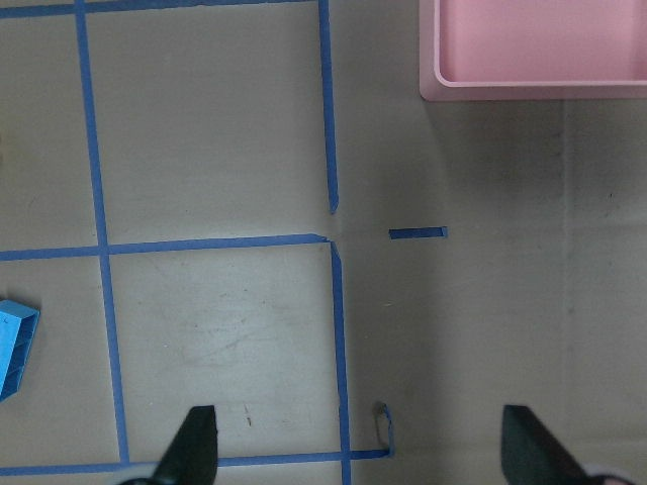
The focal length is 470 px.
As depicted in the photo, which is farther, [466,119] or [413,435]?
[413,435]

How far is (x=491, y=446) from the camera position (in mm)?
511

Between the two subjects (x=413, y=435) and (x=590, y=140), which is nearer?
(x=590, y=140)

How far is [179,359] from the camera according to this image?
1.639ft

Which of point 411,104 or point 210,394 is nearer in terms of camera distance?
point 411,104

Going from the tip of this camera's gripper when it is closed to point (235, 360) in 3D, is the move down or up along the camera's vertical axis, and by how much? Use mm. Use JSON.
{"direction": "down", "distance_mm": 66}

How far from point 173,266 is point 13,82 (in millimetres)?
242

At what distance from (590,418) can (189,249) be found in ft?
1.537

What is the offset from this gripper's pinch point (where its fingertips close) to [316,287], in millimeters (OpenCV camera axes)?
(-22, -12, 332)

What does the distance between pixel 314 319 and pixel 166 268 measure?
16.4 centimetres

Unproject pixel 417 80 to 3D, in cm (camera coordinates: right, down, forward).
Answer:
(9.1, -16.5, 47.0)

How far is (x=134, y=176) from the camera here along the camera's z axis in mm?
479

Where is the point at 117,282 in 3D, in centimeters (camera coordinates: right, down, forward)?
(-21.8, 4.0, 49.1)

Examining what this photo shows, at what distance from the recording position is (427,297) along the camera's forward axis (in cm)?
49.3

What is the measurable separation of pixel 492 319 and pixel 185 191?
34.8cm

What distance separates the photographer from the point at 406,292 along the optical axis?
0.493m

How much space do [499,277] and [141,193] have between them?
38.2cm

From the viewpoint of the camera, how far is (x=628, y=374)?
1.651 ft

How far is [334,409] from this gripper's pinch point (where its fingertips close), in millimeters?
366

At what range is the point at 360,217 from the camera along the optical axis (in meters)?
0.484

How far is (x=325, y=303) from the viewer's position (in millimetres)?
494

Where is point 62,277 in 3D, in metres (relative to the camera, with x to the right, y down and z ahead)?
(-0.276, 0.034, 0.490)

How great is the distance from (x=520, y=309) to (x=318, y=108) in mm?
296

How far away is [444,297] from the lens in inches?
19.42

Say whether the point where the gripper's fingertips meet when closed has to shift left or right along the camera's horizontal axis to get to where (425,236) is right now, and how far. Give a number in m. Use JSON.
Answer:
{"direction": "right", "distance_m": 0.090}
